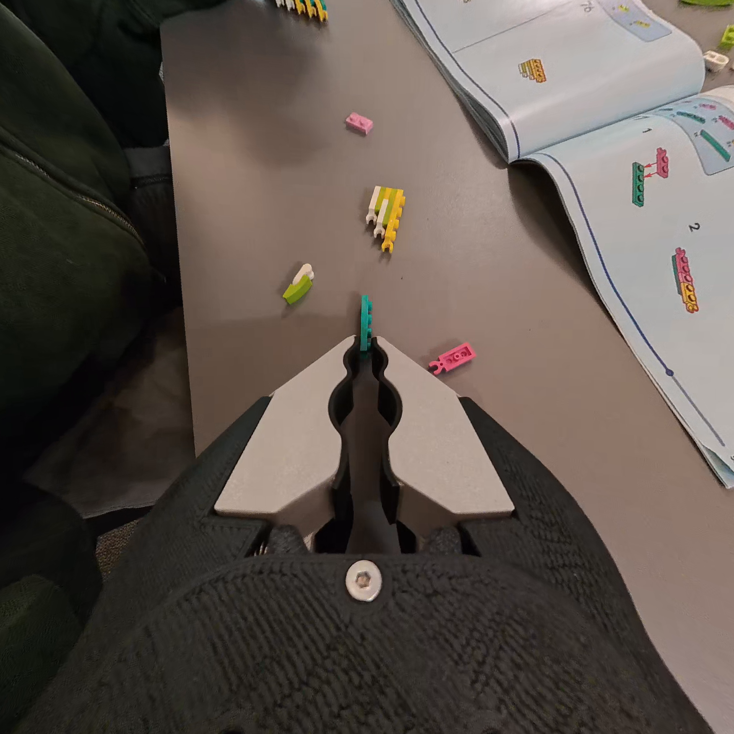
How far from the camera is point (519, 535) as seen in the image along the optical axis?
60mm

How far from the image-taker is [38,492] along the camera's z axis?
200mm

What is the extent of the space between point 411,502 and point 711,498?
14.5 cm

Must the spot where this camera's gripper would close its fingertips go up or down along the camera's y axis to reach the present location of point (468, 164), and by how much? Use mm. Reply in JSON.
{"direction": "up", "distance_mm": 108}

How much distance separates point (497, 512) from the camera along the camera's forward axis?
64 millimetres

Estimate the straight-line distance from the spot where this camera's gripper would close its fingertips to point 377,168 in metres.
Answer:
0.11

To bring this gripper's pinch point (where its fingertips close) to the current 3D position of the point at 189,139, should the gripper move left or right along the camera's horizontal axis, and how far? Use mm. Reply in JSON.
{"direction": "left", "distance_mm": 119}

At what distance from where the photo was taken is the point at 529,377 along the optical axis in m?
0.15

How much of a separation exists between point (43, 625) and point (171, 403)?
150 mm

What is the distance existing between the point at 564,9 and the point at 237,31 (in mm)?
233

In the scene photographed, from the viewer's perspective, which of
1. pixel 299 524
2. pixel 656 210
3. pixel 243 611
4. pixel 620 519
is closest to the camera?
pixel 243 611

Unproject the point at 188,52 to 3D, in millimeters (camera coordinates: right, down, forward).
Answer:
(-135, -239, 233)

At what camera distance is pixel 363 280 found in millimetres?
167

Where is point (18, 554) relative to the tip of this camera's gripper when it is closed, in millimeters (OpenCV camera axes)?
(-184, 113, 10)

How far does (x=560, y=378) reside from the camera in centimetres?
14.5

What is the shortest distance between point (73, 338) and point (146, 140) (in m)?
0.28

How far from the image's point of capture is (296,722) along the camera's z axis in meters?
0.04

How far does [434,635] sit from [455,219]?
183 millimetres

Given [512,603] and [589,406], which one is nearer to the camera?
[512,603]

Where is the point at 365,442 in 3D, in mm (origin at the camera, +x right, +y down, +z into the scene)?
(-1, 35, 143)

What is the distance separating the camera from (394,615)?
0.05 meters

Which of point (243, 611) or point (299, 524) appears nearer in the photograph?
point (243, 611)

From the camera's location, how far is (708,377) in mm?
140

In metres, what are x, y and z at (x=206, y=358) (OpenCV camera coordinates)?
(-0.083, -0.004, 0.160)

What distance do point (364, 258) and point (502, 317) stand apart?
0.08m

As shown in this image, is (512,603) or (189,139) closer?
(512,603)

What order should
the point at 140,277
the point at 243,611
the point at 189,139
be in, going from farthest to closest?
1. the point at 140,277
2. the point at 189,139
3. the point at 243,611
